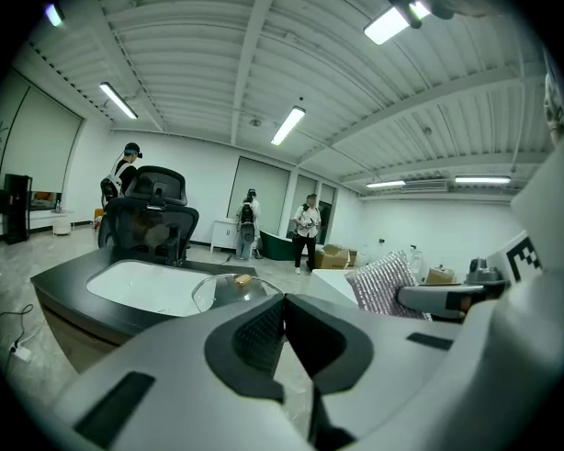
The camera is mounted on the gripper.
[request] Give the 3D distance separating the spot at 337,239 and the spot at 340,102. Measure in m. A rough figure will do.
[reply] approximately 3.9 meters
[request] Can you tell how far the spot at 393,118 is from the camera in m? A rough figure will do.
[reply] approximately 1.3 meters
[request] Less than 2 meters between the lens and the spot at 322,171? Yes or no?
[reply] no
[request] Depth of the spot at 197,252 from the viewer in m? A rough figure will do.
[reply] approximately 2.7 meters
